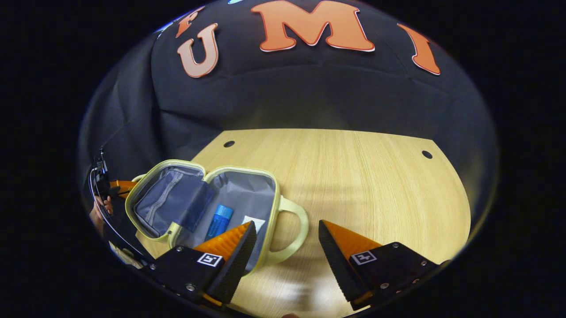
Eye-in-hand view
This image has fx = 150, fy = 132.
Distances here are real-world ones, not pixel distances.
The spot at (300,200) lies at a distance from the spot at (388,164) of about 0.322 m.
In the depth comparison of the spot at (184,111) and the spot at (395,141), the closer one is the spot at (395,141).
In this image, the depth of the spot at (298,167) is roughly 0.430 m.
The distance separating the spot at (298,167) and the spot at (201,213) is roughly 0.312 m.
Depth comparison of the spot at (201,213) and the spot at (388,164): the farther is the spot at (388,164).
